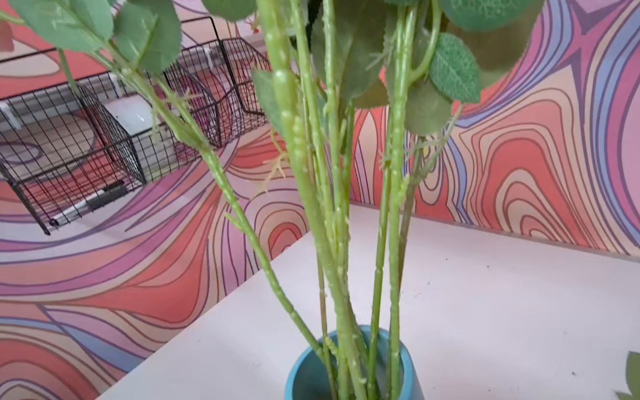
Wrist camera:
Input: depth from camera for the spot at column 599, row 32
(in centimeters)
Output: 42.1 cm.
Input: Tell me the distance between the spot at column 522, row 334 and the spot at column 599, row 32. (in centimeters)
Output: I'd say 38.2 cm.
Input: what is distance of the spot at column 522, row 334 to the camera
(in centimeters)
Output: Somewhere near 39.7 cm.
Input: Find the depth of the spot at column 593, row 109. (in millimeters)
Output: 451 mm from the camera.
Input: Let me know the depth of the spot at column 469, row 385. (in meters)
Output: Around 0.362 m.
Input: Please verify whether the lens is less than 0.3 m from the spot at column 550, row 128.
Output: No
